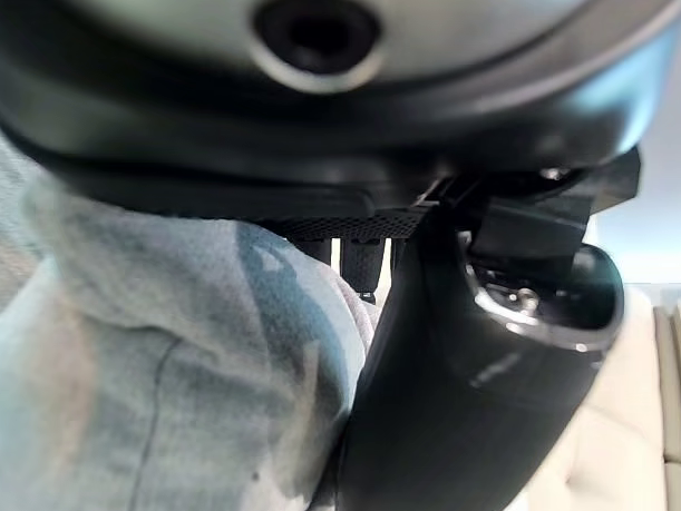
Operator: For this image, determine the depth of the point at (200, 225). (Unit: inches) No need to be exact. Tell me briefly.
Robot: It's 3 in away.
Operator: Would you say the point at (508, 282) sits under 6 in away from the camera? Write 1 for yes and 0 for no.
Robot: 1
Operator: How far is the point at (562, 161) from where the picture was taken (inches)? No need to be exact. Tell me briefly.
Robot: Roughly 2 in.
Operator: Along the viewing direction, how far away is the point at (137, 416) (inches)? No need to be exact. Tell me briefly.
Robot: It's roughly 3 in from the lens.
